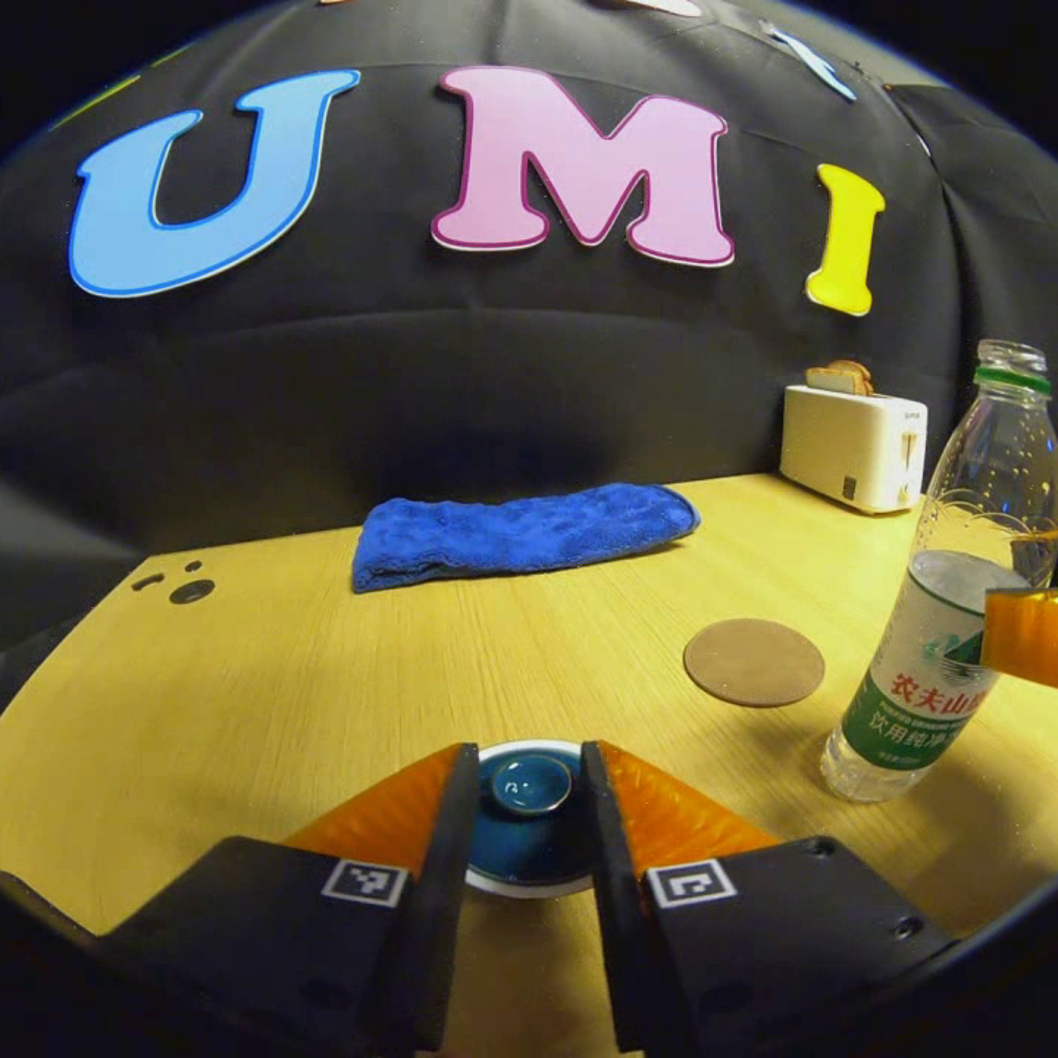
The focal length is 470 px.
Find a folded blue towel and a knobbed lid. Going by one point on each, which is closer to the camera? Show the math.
Folded blue towel: pixel (519, 537), depth ≈ 47.2 cm
Knobbed lid: pixel (529, 795), depth ≈ 12.0 cm
Compare the depths: 12.0 < 47.2
Closer to the camera: knobbed lid
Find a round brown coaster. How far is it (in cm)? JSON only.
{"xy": [753, 661], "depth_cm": 26.2}
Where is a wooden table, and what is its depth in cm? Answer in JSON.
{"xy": [284, 691], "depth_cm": 26.8}
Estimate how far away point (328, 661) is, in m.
0.30
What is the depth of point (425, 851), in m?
0.08
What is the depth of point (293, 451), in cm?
46.5
